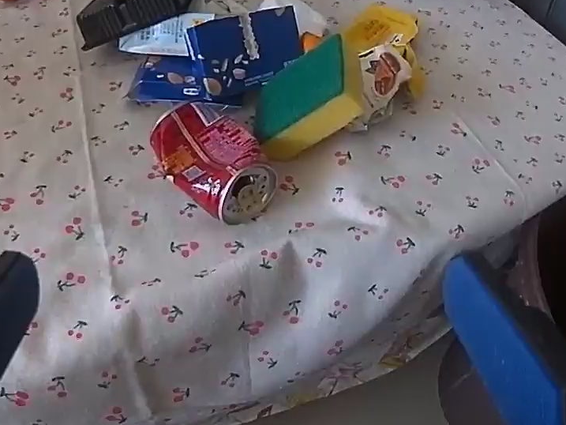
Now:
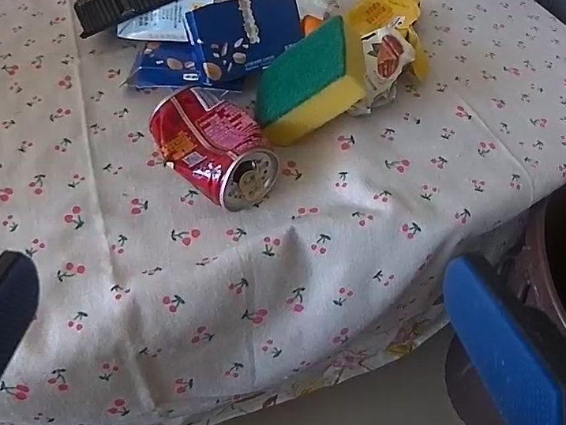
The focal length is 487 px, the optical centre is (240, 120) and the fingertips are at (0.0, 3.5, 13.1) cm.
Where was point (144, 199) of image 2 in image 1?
[144, 211]
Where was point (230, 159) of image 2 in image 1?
[229, 174]
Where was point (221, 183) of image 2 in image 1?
[220, 197]
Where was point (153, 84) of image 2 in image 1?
[154, 97]
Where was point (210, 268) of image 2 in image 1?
[208, 280]
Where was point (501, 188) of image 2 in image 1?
[495, 204]
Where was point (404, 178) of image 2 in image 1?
[399, 194]
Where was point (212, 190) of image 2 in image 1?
[211, 204]
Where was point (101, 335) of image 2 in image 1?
[100, 344]
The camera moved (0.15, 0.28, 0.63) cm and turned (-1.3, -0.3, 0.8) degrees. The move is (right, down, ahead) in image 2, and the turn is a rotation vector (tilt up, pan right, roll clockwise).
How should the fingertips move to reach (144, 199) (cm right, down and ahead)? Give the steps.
Same point in image 1: (144, 211)
Lens distortion: small
With the camera's turn undone = (144, 211) rotated by (1.3, 0.3, -0.8) degrees = (148, 201)
Parallax in x = 148 - 144 = 4 px, too small to triangulate
Estimated depth ≈ 32.2 cm
Right of the camera ≈ -6.4 cm
Down from the camera ≈ 5.4 cm
Offset = (right, down, depth) - fingertips = (-6.4, 5.4, 32.2) - (0.0, 3.5, 13.1) = (-6.4, 1.9, 19.1) cm
Would closing now pinch that exact spot? no
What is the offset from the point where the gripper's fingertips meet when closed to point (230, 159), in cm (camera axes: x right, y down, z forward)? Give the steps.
Same point in image 1: (229, 174)
Lens distortion: small
With the camera's turn undone = (229, 174) rotated by (1.3, 0.3, -0.8) degrees = (232, 163)
Parallax in y = 163 - 159 = 4 px, too small to triangulate
Estimated depth ≈ 29.0 cm
Right of the camera = (x - centre x) · depth / focal length = (230 - 240) · 29.0 / 487 = -0.6 cm
Down from the camera = (y - centre y) · depth / focal length = (159 - 120) · 29.0 / 487 = 2.3 cm
Offset = (right, down, depth) - fingertips = (-0.6, 2.3, 29.0) - (0.0, 3.5, 13.1) = (-0.6, -1.2, 15.9) cm
Would closing now pinch that exact spot? no
